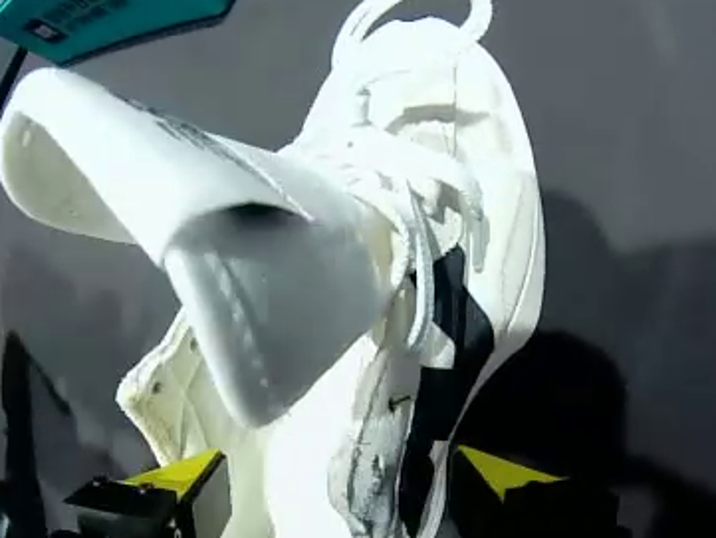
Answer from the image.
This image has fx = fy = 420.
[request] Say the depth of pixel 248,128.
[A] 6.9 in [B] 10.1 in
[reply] B
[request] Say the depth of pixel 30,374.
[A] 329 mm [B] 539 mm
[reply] A
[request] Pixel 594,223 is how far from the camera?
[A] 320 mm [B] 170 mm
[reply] B
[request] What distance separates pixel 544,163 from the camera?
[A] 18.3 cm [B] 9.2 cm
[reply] A
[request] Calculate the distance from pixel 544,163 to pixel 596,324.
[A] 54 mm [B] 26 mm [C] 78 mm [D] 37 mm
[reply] C
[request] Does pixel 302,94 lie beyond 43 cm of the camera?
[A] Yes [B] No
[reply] B
